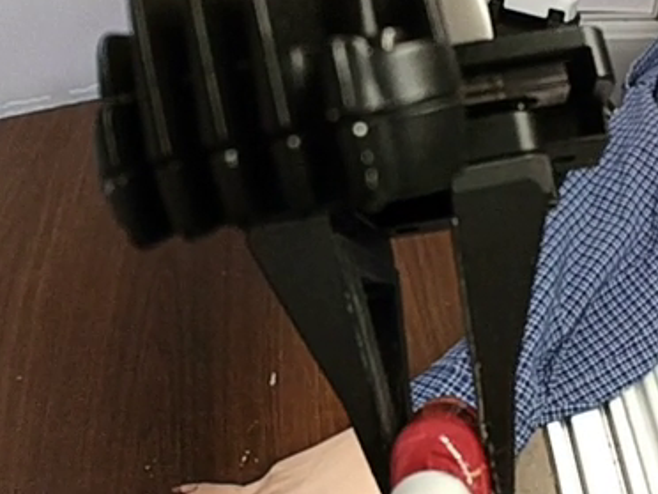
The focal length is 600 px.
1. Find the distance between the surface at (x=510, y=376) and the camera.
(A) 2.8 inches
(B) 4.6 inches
(B)
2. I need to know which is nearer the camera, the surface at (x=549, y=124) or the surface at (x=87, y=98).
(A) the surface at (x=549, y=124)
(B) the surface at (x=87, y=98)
(A)
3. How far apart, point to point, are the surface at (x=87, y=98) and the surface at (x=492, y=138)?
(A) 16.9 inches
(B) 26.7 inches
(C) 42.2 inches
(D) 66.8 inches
(B)
